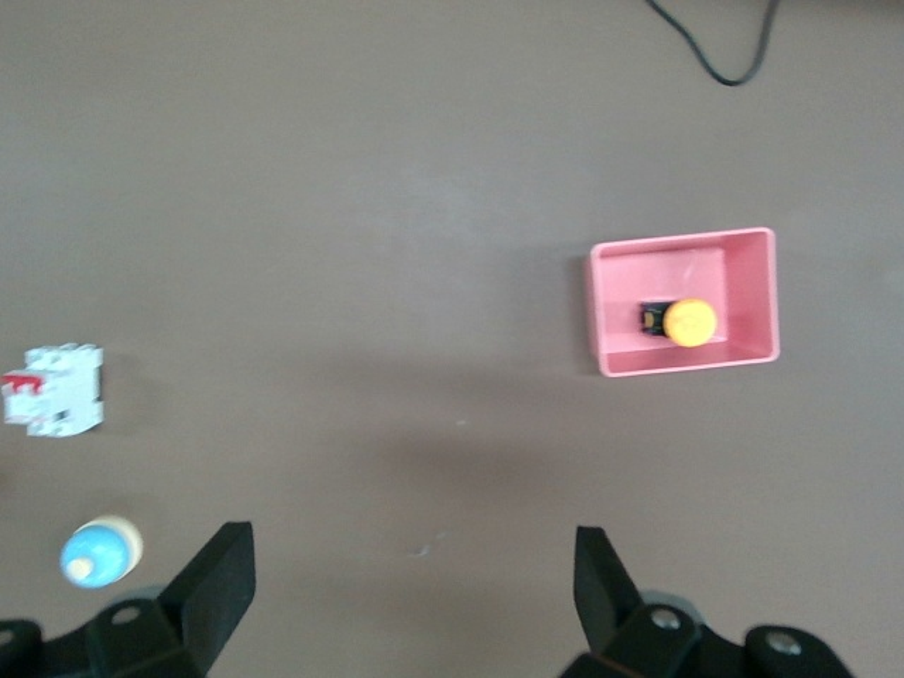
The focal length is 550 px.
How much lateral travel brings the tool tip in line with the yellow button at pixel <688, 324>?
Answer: 19.6 cm to the right
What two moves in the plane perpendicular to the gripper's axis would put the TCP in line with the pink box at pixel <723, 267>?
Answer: 26.2 cm to the right, 8.8 cm up
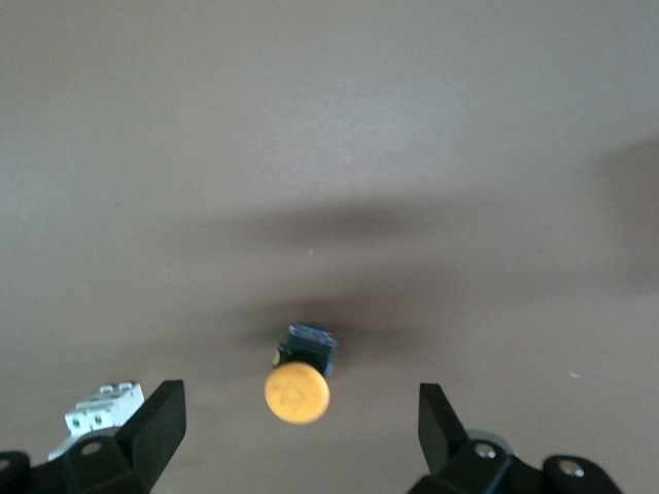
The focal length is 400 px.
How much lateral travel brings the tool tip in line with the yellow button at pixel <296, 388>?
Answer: 1.0 cm to the left
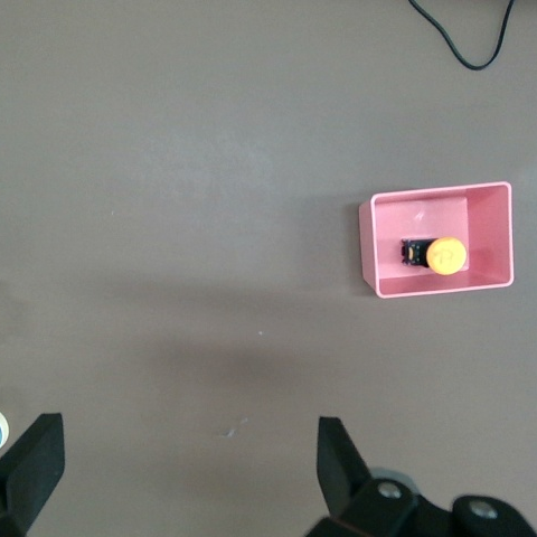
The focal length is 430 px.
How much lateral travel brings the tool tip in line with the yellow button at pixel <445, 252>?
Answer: 23.8 cm to the right
